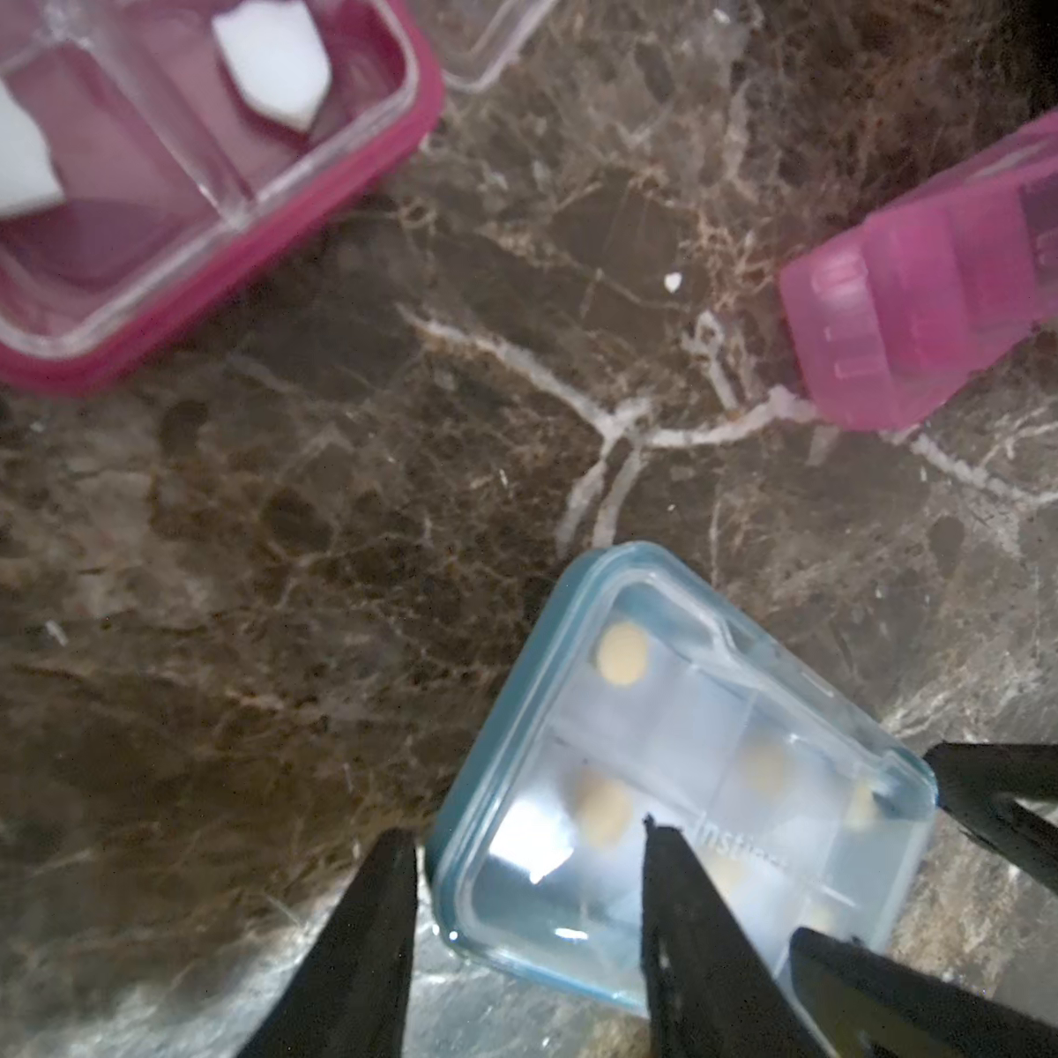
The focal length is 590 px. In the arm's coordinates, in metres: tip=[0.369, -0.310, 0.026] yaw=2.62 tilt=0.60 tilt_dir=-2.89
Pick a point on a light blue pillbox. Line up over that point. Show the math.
Light blue pillbox: pixel (683, 778)
Where the gripper would land: (502, 836)
Gap right in the image ≈ 0.043 m
Gap up in the image ≈ 0.000 m
Image right, in the arm's axes = (cos(yaw), sin(yaw)) = (cos(2.62), sin(2.62)) = (-0.867, 0.498)
Image up, in the arm's axes = (-sin(yaw), cos(yaw)) = (-0.498, -0.867)
Move = gap right × image right + gap up × image up = 0.043 × (-0.867, 0.498) + 0.000 × (-0.498, -0.867) = (-0.037, 0.021) m
Goal = tip + move = (0.369, -0.310) + (-0.037, 0.021) = (0.332, -0.289) m
Distance to move = √((-0.037)² + 0.021²) = 0.043 m
Already lined up (within 0.02 m)? 0.043 ≥ 0.02, so no
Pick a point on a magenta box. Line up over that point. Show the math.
Magenta box: pixel (99, 183)
Where the gripper would land: (502, 836)
Gap right in the image ≈ -0.054 m
Gap up in the image ≈ 0.091 m
Image right, in the arm's axes = (cos(yaw), sin(yaw)) = (cos(2.62), sin(2.62)) = (-0.867, 0.498)
Image up, in the arm's axes = (-sin(yaw), cos(yaw)) = (-0.498, -0.867)
Move = gap right × image right + gap up × image up = -0.054 × (-0.867, 0.498) + 0.091 × (-0.498, -0.867) = (0.002, -0.106) m
Goal = tip + move = (0.369, -0.310) + (0.002, -0.106) = (0.371, -0.416) m
Distance to move = √(0.002² + (-0.106)²) = 0.106 m
Already lined up (within 0.02 m)? 0.106 ≥ 0.02, so no
